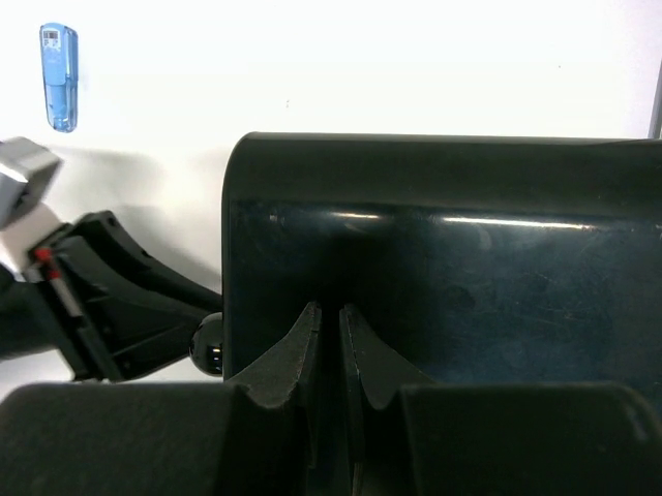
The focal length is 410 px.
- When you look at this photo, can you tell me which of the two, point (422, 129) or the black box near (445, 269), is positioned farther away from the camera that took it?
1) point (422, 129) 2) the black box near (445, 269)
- 1)
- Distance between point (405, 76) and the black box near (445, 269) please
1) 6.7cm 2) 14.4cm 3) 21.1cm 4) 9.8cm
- 3)
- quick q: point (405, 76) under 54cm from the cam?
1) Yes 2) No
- 1)
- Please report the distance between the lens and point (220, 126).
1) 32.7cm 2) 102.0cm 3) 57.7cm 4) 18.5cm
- 1)
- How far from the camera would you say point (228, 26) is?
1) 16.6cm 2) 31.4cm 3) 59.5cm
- 2)
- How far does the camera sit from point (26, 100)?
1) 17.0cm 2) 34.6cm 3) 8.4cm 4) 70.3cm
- 2)
